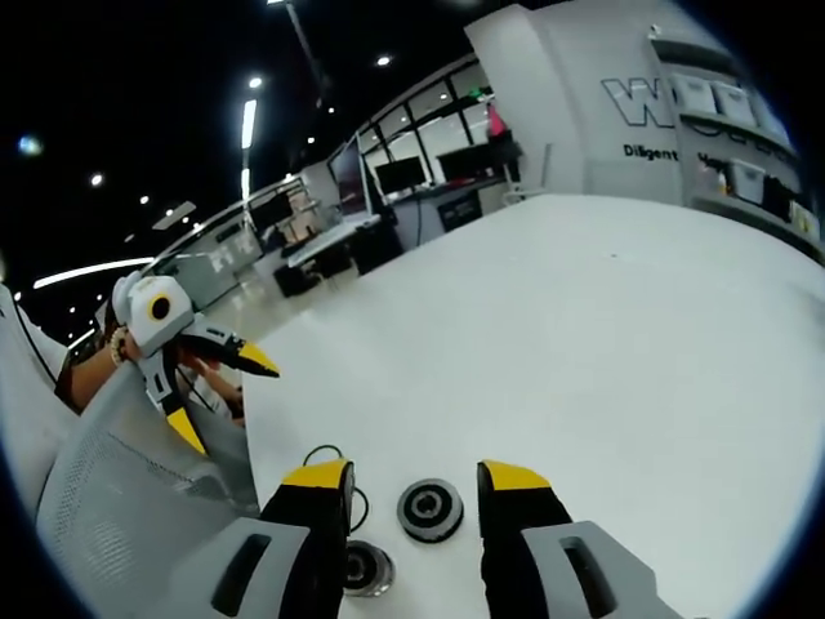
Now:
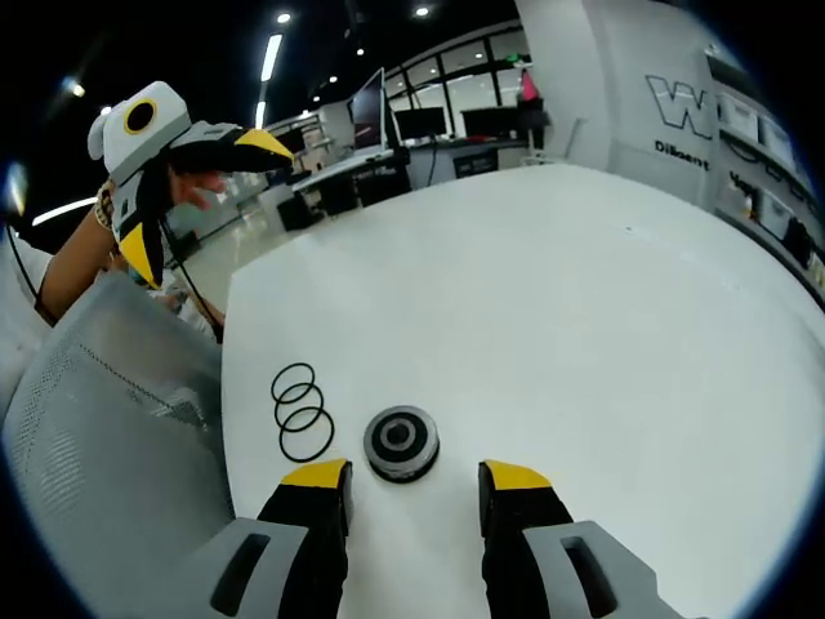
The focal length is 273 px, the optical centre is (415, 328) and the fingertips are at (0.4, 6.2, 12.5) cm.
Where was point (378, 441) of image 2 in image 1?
[409, 511]
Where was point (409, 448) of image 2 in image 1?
[437, 514]
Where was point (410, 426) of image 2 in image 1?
[436, 496]
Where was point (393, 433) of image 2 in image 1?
[422, 504]
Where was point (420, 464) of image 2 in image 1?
[448, 526]
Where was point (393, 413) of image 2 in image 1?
[421, 486]
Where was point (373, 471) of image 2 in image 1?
[407, 535]
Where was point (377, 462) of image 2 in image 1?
[410, 528]
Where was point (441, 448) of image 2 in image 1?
[465, 510]
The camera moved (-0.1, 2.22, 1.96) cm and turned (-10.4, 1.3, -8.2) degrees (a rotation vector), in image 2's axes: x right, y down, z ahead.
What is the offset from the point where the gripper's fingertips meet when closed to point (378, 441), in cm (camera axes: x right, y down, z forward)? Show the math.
Match in image 1: (409, 511)
Lens distortion: too large to triangulate
Depth by eye: about 13.7 cm
Right of the camera: about -2.0 cm
Down from the camera: about 6.1 cm
Offset = (right, down, depth) - fingertips = (-2.0, 6.1, 13.7) - (0.4, 6.2, 12.5) = (-2.4, -0.1, 1.2) cm
Between the fingers? maybe
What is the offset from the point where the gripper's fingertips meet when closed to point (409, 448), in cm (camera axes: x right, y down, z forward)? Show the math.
Match in image 1: (437, 514)
Lens distortion: too large to triangulate
Depth by eye: about 13.1 cm
Right of the camera: about -0.3 cm
Down from the camera: about 6.2 cm
Offset = (right, down, depth) - fingertips = (-0.3, 6.2, 13.1) - (0.4, 6.2, 12.5) = (-0.7, 0.0, 0.6) cm
Between the fingers? maybe
